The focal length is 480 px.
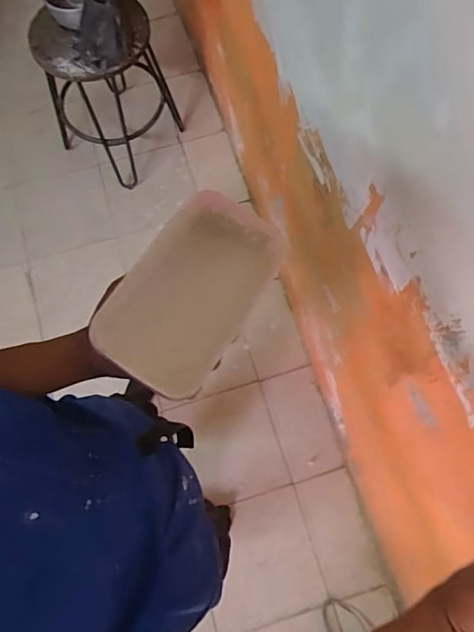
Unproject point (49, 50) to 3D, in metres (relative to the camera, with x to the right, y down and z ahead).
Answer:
(-0.492, -0.695, 1.249)

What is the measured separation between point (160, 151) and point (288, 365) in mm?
836

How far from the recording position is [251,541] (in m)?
1.300

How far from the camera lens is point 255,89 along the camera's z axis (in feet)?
4.297

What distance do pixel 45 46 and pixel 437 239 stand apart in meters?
1.182

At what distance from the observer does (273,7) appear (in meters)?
0.813

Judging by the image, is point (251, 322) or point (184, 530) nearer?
point (184, 530)

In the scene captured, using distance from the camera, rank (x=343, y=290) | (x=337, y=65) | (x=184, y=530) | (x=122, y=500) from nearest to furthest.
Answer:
(x=122, y=500) < (x=184, y=530) < (x=337, y=65) < (x=343, y=290)

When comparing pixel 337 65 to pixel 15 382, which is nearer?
pixel 15 382

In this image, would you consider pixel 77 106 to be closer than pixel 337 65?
No

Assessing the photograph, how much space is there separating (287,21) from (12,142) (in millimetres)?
1268

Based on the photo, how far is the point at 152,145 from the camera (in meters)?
1.640

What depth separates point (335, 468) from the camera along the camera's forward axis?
1.333 meters

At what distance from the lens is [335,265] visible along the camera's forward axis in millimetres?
929

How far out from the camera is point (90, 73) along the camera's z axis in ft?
4.006

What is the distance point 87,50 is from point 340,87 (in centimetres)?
78.6

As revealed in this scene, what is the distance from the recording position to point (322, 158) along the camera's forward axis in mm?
827

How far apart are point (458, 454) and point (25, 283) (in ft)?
4.411

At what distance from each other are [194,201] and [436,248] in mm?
294

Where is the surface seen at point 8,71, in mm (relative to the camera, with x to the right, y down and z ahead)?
(-830, -890, 1735)

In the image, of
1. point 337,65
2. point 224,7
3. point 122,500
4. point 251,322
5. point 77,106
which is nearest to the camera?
point 122,500

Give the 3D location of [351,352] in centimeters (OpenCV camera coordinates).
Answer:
(23.8, 7.7, 100.4)

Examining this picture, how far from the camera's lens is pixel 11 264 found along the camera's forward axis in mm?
1546
